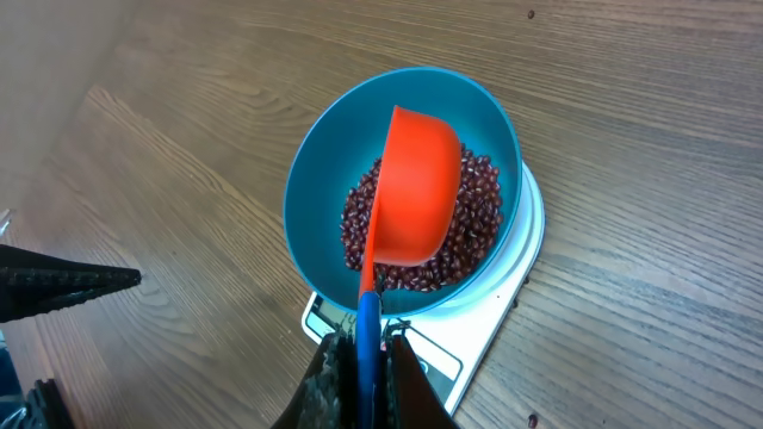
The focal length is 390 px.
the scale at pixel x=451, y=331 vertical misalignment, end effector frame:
Down: 13 centimeters.
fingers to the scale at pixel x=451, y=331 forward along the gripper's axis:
15 centimeters.
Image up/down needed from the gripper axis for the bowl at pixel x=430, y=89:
Up.
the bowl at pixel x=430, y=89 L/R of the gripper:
Right.
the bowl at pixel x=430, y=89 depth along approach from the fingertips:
21 centimeters.
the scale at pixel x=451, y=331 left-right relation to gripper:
Right.
